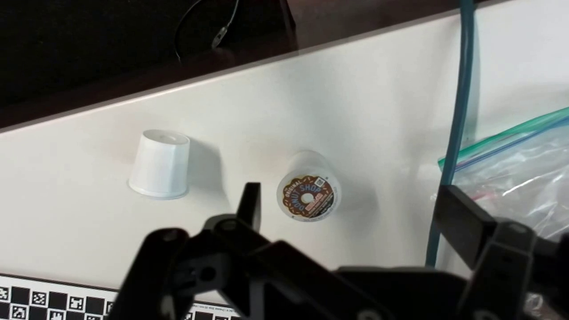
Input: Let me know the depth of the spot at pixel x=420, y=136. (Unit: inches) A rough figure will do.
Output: Looks like 11 inches.
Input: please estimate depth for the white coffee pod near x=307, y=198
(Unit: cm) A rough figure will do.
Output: Maybe 24 centimetres.
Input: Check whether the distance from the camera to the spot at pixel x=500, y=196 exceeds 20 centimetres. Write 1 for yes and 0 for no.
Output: 1
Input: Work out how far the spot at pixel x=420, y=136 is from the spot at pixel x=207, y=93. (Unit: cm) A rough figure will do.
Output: It comes to 18 centimetres.
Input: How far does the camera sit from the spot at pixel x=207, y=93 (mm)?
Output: Depth: 260 millimetres.
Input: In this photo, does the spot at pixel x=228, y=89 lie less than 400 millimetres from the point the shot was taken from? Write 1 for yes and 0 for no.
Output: 1
